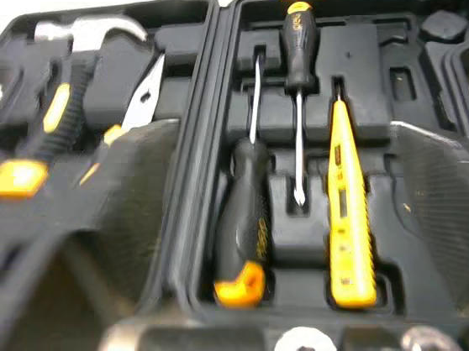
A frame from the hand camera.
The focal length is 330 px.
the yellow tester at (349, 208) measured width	0.7 in.
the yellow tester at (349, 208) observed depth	6.1 in.
